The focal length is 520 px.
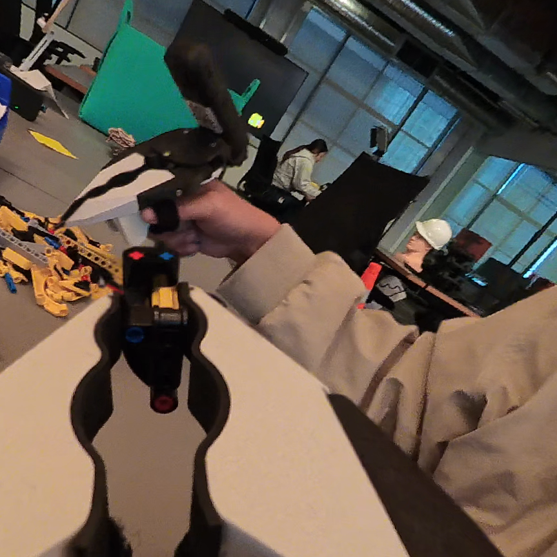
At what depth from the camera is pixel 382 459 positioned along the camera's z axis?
85 mm

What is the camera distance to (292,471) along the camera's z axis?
0.08m

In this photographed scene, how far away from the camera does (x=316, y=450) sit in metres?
0.08

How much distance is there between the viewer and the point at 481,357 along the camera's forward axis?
1.502 ft

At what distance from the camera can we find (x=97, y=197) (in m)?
0.44

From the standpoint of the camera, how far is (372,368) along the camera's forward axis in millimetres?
465

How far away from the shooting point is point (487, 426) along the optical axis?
41.1 cm
